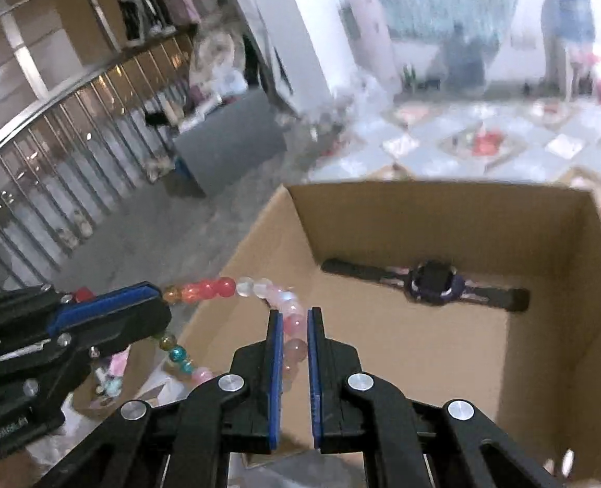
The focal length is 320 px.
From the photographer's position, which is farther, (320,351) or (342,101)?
(342,101)

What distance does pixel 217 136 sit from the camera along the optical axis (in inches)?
60.85

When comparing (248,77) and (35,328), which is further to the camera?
(248,77)

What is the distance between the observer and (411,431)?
0.062 metres

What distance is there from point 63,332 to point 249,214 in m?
1.369

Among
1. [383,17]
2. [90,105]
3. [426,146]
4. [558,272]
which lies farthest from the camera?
[90,105]

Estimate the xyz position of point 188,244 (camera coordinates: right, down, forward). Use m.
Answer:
(-0.530, 0.004, 1.462)

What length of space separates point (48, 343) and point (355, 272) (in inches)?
11.49

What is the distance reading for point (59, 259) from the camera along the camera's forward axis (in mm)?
1890

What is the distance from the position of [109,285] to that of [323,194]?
1570mm

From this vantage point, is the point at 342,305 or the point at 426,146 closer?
the point at 342,305

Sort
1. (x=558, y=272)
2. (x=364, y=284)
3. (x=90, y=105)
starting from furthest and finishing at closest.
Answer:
(x=90, y=105), (x=364, y=284), (x=558, y=272)

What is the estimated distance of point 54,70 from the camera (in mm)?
1729

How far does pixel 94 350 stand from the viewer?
4.08 inches

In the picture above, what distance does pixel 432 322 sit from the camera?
0.269 metres

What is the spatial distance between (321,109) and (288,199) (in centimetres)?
178.3

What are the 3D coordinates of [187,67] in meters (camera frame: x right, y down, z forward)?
(-0.990, -1.549, 2.389)

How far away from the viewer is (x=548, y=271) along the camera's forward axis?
23.3cm

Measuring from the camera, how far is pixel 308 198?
32.1cm

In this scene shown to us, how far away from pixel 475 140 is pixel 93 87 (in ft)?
8.342

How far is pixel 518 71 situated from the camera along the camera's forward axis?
150.1cm

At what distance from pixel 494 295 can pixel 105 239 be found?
224.7cm

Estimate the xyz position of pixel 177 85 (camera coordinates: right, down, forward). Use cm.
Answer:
(-106.0, -136.6, 238.9)
